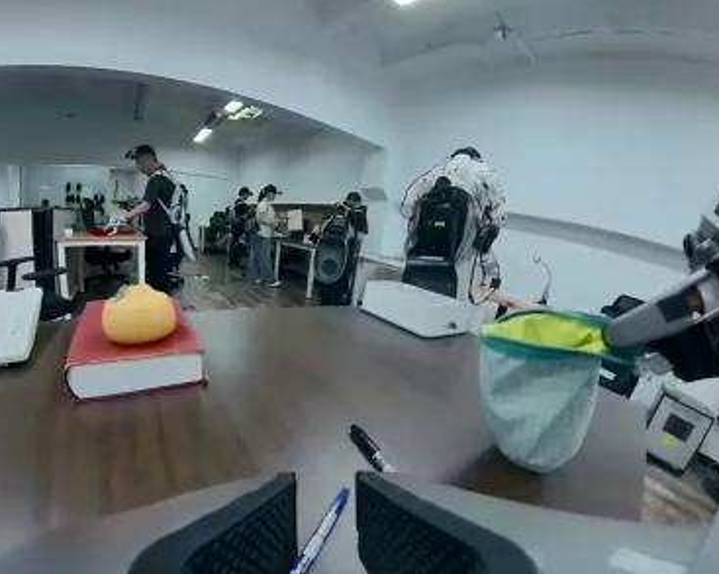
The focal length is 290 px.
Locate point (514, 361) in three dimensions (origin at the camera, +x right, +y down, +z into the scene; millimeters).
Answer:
(144, 65, 253)

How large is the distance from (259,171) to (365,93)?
10.095ft

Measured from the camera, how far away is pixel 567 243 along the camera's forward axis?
2403 millimetres

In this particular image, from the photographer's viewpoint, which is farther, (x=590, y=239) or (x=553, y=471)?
(x=590, y=239)

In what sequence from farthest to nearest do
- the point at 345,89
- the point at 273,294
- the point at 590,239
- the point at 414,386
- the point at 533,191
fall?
1. the point at 273,294
2. the point at 345,89
3. the point at 533,191
4. the point at 590,239
5. the point at 414,386

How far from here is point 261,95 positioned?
8.438ft

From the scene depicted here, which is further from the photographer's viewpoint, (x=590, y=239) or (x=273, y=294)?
(x=273, y=294)

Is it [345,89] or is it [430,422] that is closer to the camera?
[430,422]

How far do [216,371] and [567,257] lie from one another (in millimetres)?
2912

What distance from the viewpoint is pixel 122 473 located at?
173 mm

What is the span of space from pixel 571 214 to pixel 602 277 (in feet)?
1.958

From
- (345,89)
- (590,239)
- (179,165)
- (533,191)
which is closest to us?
(590,239)

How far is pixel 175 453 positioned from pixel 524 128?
135.00 inches

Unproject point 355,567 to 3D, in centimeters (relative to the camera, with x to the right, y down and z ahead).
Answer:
(0.2, 19.2, 15.0)

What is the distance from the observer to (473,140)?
2984 mm

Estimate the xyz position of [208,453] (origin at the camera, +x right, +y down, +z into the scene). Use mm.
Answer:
(-142, 156, 228)

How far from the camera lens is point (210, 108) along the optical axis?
4754 mm

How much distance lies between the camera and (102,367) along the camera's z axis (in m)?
0.258

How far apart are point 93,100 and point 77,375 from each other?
20.583ft

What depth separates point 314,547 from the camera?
15.7 centimetres

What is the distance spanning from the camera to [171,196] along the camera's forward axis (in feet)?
8.743

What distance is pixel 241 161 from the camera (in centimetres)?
573.4

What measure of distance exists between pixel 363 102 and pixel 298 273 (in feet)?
9.669
